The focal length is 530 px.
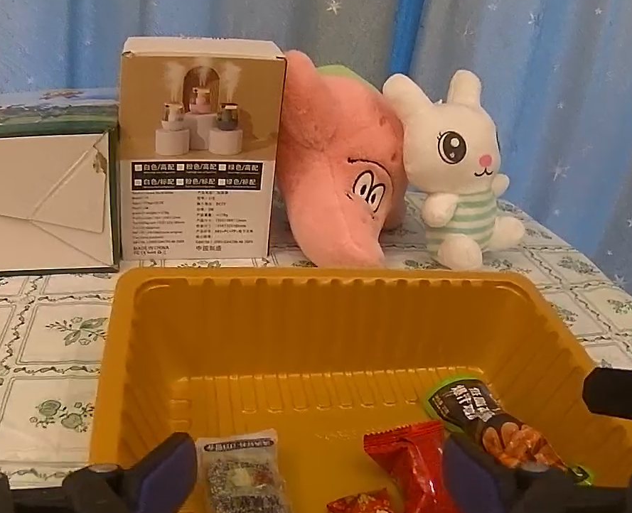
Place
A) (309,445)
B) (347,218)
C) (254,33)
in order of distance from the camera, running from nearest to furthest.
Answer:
(309,445) → (347,218) → (254,33)

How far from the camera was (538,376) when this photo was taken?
1.031 ft

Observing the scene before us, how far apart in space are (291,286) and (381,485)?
128mm

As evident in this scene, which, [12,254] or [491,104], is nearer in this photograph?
[12,254]

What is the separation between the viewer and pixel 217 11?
65.9 cm

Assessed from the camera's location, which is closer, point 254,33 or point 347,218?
point 347,218

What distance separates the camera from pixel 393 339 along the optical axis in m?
0.346

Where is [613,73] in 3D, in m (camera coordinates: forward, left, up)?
(0.692, -0.451, 0.293)

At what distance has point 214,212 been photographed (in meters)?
0.456

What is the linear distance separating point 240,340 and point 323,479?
10.1 cm

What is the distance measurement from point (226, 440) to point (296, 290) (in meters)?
0.101

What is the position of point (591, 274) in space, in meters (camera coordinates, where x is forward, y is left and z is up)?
(0.548, -0.312, -0.014)

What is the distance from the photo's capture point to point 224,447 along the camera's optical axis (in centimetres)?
25.5

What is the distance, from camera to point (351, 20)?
1.959 feet

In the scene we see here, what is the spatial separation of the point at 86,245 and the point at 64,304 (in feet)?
0.189

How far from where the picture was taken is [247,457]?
9.90 inches

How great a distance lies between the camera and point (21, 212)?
38.8 centimetres

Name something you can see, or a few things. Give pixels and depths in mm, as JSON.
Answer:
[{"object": "red packet", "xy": [416, 475], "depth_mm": 245}, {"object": "brown carton", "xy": [200, 164], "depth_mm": 434}, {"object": "dark nut packet", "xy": [500, 433], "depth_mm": 276}, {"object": "pink plush", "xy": [341, 177], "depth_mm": 474}, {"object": "yellow plastic tray", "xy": [335, 320], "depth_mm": 332}, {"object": "white rabbit plush", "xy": [460, 170], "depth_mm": 468}]
